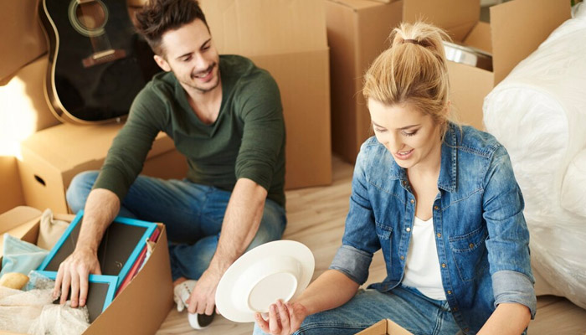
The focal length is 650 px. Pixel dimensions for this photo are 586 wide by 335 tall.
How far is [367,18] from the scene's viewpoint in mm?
2180

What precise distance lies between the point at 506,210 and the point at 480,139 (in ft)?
0.45

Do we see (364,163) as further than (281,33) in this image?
No

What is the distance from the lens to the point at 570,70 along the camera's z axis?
5.08 ft

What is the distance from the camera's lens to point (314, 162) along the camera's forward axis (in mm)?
2299

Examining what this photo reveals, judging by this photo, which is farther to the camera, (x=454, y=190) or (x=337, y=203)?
(x=337, y=203)

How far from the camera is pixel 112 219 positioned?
166 cm

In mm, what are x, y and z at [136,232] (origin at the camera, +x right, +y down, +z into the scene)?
(-393, 162, 1638)

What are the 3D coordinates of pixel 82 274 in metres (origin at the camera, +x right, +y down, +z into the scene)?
(-0.48, 0.24, 1.50)

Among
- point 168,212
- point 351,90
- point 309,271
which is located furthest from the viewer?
point 351,90

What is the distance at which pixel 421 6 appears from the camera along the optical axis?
76.6 inches

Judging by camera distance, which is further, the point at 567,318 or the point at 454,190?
the point at 567,318

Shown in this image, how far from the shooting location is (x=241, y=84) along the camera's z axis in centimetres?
178

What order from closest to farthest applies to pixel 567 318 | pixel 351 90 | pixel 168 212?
pixel 567 318, pixel 168 212, pixel 351 90

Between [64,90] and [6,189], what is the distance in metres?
0.39

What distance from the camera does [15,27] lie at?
2076 millimetres

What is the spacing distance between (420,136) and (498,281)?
284 millimetres

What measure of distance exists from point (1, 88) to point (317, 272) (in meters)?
1.18

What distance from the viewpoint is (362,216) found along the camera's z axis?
1.30 meters

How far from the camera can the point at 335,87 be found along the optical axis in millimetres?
2383

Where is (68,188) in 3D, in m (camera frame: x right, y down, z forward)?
(-0.67, 0.06, 1.95)

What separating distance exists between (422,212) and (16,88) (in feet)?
4.93

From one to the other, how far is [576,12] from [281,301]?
116cm
